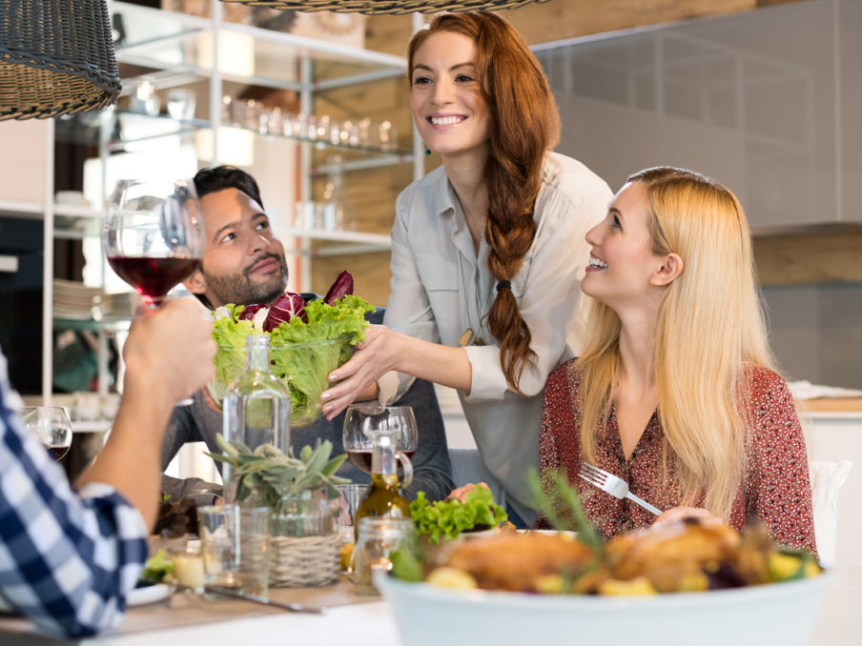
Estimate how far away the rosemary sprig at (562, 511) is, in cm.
81.0
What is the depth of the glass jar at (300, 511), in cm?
130.9
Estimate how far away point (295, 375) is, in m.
1.673
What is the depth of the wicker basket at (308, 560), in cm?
128.6
